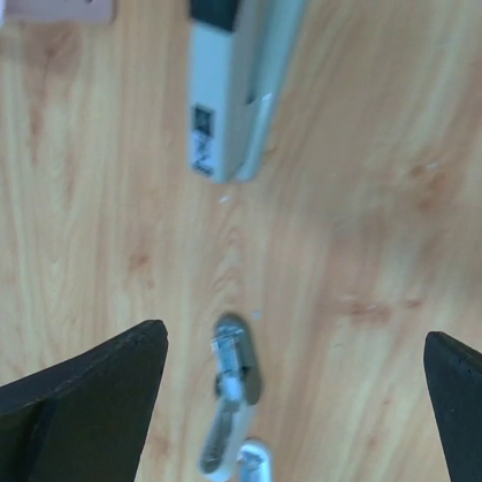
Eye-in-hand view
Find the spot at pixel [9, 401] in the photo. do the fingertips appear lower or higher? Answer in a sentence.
In the photo, the fingertips appear higher than the spot at pixel [9, 401].

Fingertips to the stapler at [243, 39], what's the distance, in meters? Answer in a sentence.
The stapler at [243, 39] is located 0.148 metres from the end effector's fingertips.

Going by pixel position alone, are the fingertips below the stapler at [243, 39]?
Yes.

